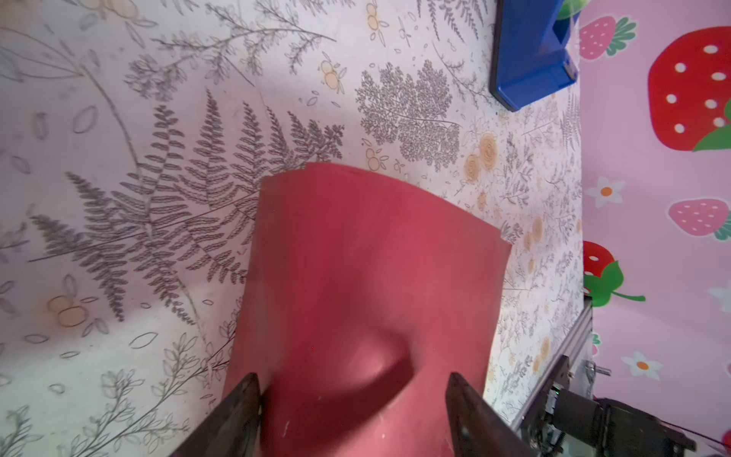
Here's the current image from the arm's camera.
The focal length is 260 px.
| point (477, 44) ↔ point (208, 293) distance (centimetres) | 33.8 |
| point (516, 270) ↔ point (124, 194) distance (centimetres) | 42.0 |
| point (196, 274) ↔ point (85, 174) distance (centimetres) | 5.8 |
